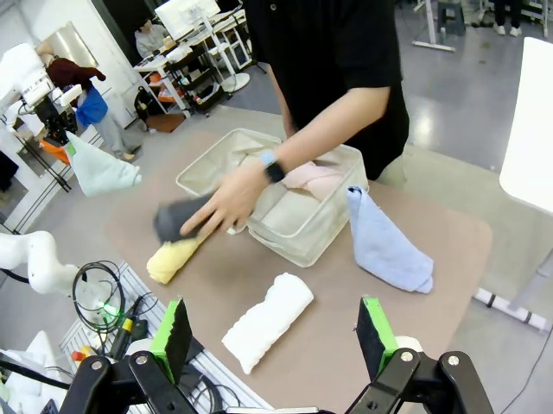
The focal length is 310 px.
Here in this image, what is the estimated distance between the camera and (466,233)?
636mm

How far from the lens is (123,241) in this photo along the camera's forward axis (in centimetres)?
103.6

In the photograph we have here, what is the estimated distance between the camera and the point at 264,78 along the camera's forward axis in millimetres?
3372

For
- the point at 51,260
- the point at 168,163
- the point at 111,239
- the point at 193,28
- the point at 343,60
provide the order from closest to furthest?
the point at 343,60
the point at 51,260
the point at 111,239
the point at 168,163
the point at 193,28

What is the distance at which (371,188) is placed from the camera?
0.806 meters

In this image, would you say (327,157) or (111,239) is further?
(111,239)

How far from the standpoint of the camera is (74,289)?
0.846 m

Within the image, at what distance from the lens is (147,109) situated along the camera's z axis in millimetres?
3515

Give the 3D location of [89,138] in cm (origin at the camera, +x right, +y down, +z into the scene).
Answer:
(-247.3, -98.3, 357.7)

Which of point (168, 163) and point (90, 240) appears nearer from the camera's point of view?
point (168, 163)

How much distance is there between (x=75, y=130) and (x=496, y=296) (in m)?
1.876

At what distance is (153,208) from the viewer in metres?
1.084

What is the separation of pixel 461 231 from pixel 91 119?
314.9cm

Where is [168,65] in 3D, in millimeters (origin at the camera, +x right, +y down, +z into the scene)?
(-1123, -1521, 2886)

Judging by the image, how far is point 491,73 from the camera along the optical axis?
224.0 centimetres

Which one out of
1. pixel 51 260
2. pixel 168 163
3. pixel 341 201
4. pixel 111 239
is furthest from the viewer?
pixel 168 163

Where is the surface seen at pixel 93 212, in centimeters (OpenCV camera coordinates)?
(-191.3, -0.1, 291.8)

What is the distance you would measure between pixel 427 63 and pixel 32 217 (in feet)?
16.291

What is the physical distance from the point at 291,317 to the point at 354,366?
0.534 feet

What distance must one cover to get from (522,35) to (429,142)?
245.8 centimetres

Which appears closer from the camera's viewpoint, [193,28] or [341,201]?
[341,201]

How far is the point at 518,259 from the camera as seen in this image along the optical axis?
4.391 ft

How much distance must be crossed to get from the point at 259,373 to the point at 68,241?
3.049 meters
